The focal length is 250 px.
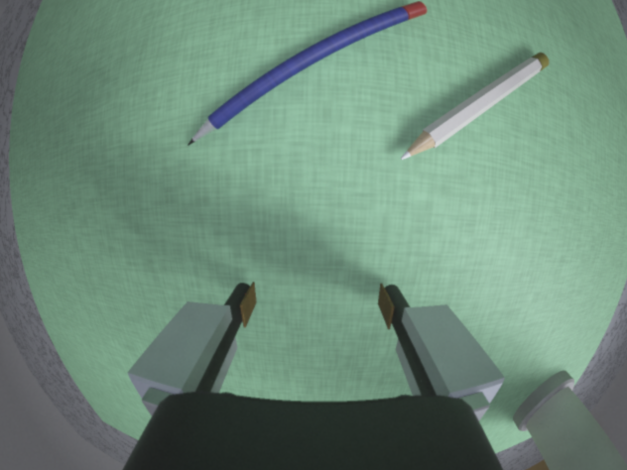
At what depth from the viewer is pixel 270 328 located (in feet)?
0.445

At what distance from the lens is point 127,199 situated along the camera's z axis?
0.119 metres

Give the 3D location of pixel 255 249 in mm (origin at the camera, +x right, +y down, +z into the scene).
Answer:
(-29, 7, 123)

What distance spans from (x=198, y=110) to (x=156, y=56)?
0.175 feet

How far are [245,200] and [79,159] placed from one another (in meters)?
0.137

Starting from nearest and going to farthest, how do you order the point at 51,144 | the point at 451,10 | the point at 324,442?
the point at 324,442
the point at 451,10
the point at 51,144

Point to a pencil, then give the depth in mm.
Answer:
(476, 105), 89 mm

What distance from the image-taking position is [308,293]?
12.8 centimetres

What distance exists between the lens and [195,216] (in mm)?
120

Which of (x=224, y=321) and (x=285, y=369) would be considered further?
(x=285, y=369)

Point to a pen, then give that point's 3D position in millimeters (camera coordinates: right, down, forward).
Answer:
(307, 61), at (-3, -77, 92)

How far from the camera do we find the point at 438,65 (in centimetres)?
9.3

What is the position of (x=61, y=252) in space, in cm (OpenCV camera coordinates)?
(-22.0, 1.5, 13.4)

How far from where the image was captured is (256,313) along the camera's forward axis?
13.3 centimetres

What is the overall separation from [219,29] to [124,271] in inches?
6.30

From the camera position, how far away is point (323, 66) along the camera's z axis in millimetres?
98

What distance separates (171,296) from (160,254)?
28 mm

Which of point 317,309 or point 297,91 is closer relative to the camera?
point 297,91

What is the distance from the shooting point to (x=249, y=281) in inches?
5.04
